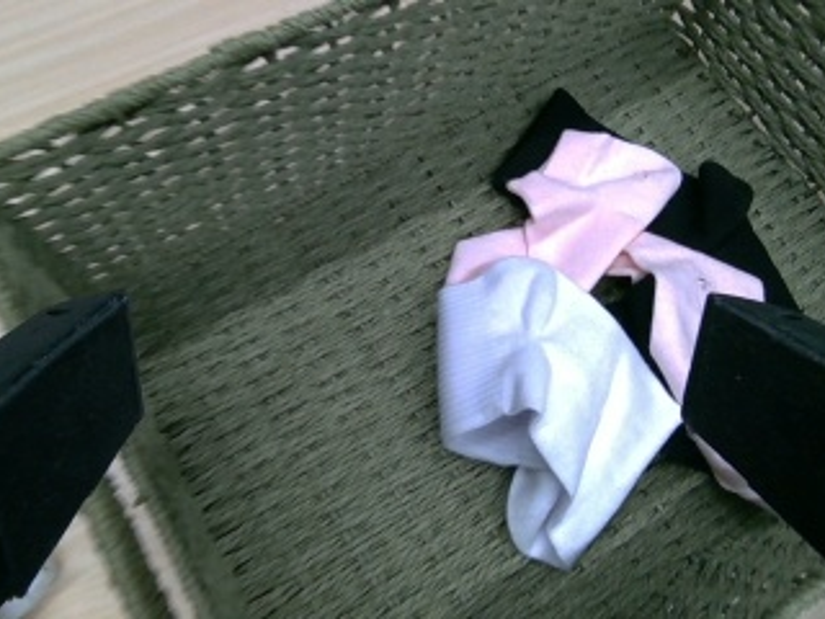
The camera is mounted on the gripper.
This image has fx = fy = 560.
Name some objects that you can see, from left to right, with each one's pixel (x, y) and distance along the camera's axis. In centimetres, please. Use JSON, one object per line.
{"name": "white sock", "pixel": [537, 377], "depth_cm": 22.8}
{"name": "pink sock", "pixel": [591, 205], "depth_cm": 28.6}
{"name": "black sock", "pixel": [707, 212], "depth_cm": 29.8}

